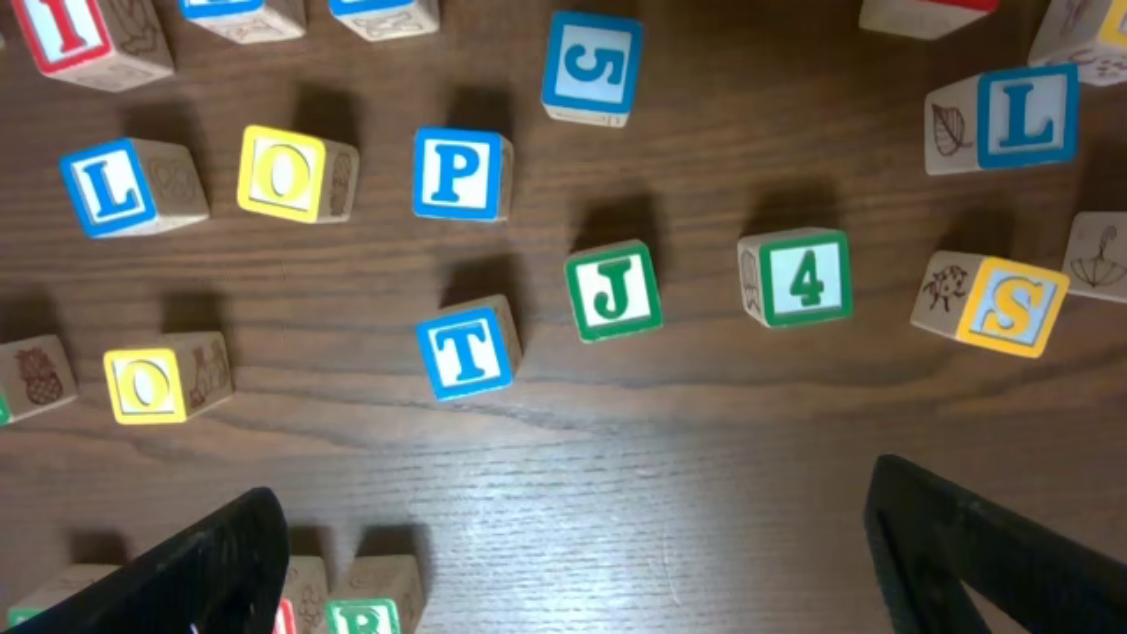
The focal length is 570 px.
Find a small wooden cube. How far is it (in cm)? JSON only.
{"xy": [166, 375], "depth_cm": 21.7}
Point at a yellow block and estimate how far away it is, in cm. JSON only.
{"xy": [284, 155], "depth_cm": 19.9}
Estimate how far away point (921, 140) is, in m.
0.21
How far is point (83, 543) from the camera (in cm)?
26.8
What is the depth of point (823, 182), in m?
0.22
